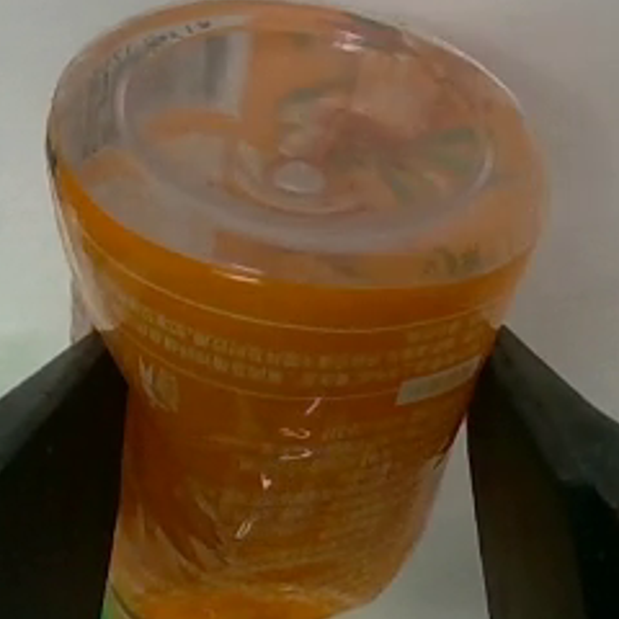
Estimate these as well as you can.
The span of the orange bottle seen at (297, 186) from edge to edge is 4.9 cm.
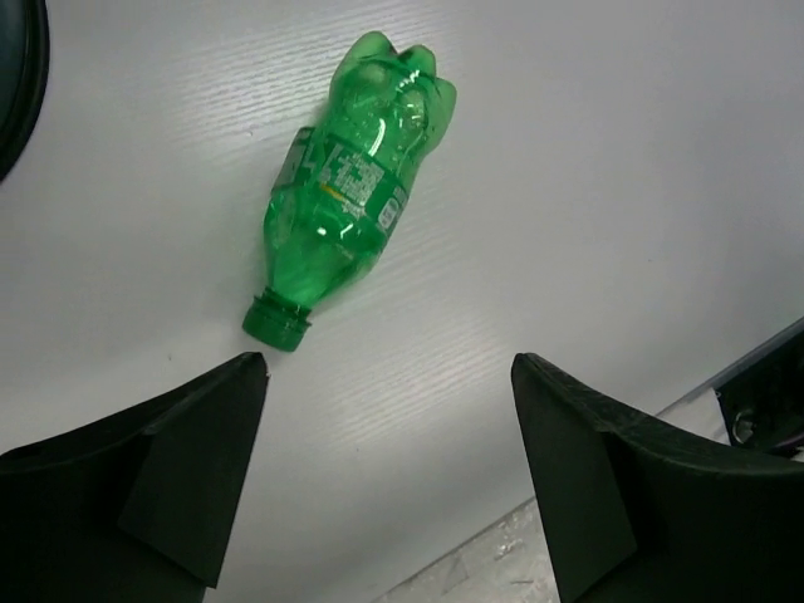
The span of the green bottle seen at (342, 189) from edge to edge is 5.9 cm.
